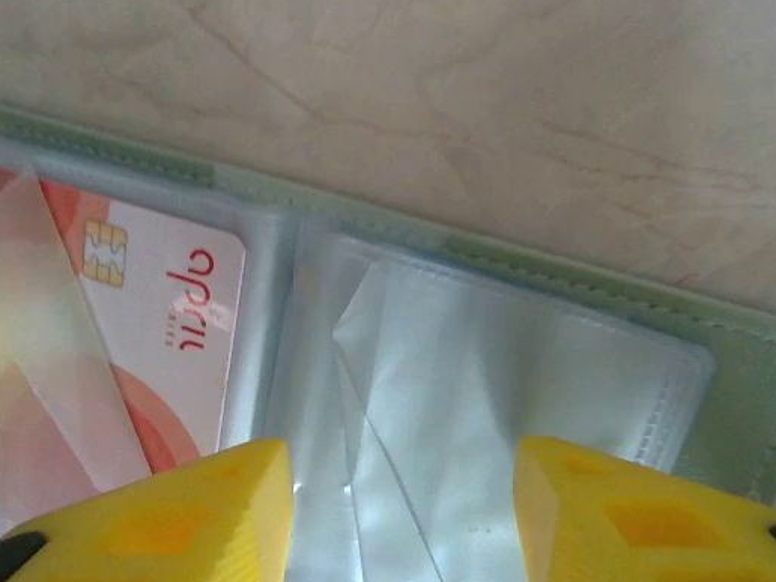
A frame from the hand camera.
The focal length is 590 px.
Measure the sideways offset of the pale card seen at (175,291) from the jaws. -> From here, 4.0 cm to the left.
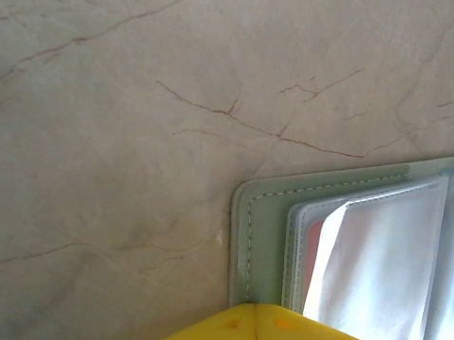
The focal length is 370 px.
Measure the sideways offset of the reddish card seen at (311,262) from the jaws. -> From here, 1.4 cm to the right.
